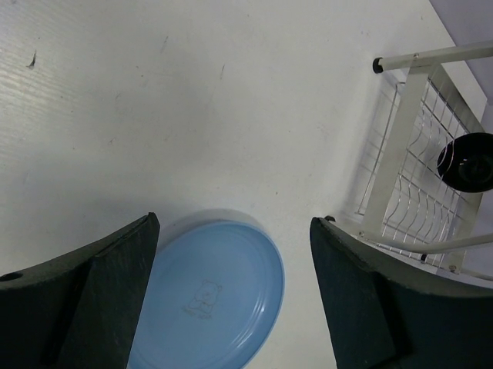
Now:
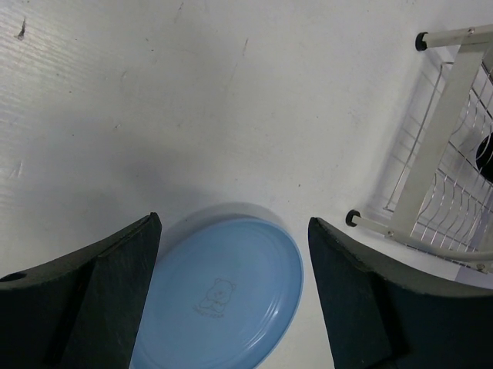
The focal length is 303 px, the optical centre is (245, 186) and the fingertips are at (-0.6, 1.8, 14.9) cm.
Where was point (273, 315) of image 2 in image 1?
[259, 315]
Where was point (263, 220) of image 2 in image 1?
[245, 223]
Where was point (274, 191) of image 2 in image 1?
[254, 198]
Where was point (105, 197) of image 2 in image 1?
[101, 204]
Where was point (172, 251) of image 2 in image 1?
[159, 254]
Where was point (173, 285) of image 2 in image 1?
[163, 286]
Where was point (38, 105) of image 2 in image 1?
[44, 123]
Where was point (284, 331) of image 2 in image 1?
[270, 330]
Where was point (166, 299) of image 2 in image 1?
[157, 300]
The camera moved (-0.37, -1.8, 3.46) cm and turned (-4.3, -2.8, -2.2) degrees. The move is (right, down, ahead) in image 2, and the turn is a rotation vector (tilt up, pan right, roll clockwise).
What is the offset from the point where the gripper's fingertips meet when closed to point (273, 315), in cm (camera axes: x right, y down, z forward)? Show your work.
Same point in image 1: (259, 315)
Lens distortion: small
Without the rotation = (259, 315) rotated by (4.3, 2.8, 2.2) degrees = (269, 290)
Parallax in y = 290 - 315 = -25 px
Pixels from centre = 290 - 186 = 104 px
Depth = (focal length * move down - pixels from centre * move ahead) / parallax = (303 * (-1.8) - 104 * 3.46) / (-25) = (-545.4 - 359.84) / (-25) = -905.24 / (-25) = 36.2 cm
Right of the camera ~ 3.4 cm
Down from the camera ~ 15.6 cm
Offset = (right, down, depth) - fingertips = (3.4, 15.6, 36.2) - (-0.6, 1.8, 14.9) = (4.0, 13.8, 21.3) cm
Between the fingers? no
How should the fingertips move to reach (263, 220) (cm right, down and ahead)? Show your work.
Same point in image 1: (245, 223)
Lens distortion: small
Without the rotation = (245, 223) rotated by (4.3, 2.8, 2.2) degrees = (259, 200)
Parallax in y = 200 - 220 = -20 px
Pixels from centre = 200 - 186 = 14 px
Depth = (focal length * move down - pixels from centre * move ahead) / parallax = (303 * (-1.8) - 14 * 3.46) / (-20) = (-545.4 - 48.44) / (-20) = -593.84 / (-20) = 29.7 cm
Right of the camera = (x - centre x) * depth / focal length = (263 - 245) * 29.7 / 303 = 1.8 cm
Down from the camera = (y - centre y) * depth / focal length = (220 - 186) * 29.7 / 303 = 3.3 cm
Offset = (right, down, depth) - fingertips = (1.8, 3.3, 29.7) - (-0.6, 1.8, 14.9) = (2.4, 1.5, 14.8) cm
Between the fingers? no
